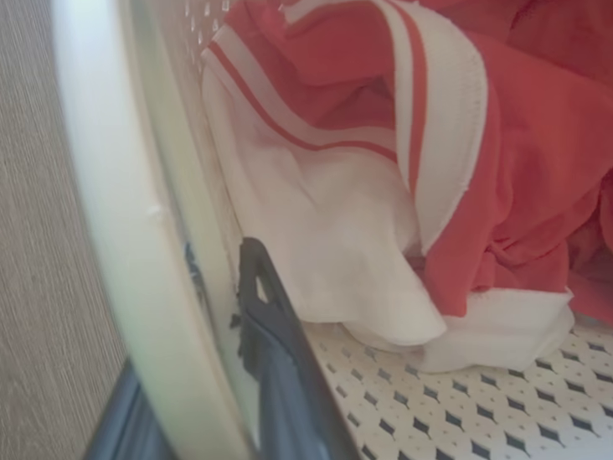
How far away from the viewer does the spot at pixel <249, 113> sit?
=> 5.8 inches
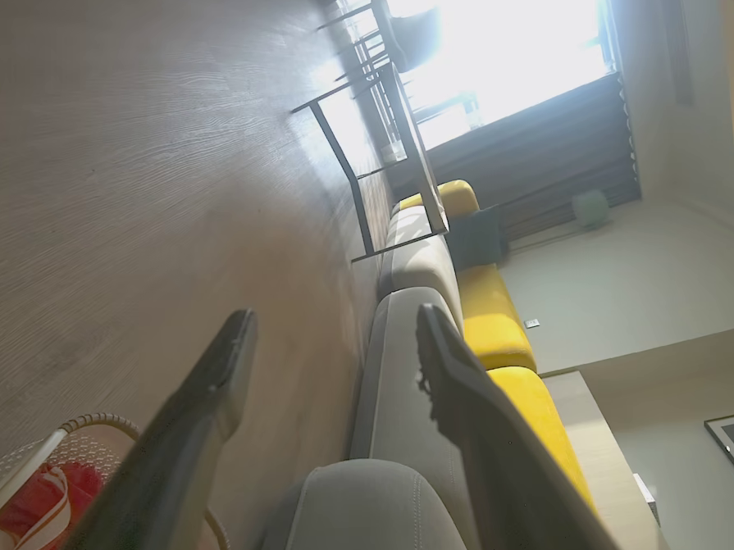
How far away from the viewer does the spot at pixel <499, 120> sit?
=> 140.9 inches
